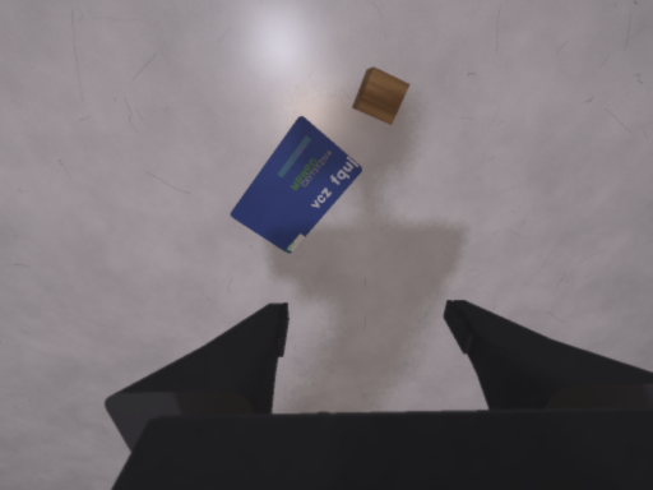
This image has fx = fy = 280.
Left or right of the gripper: the card?
[A] left [B] right
Answer: [A]
Point x=75, y=111 vs the block, closer to tool tip?
[A] the block [B] point x=75, y=111
Answer: [A]
Lining up with point x=620, y=107 — what's the left/right and up/down move for the gripper?
[A] left 17.5 centimeters; down 6.9 centimeters [B] right 17.5 centimeters; up 6.9 centimeters [C] right 17.5 centimeters; down 6.9 centimeters [D] left 17.5 centimeters; up 6.9 centimeters
Answer: [B]
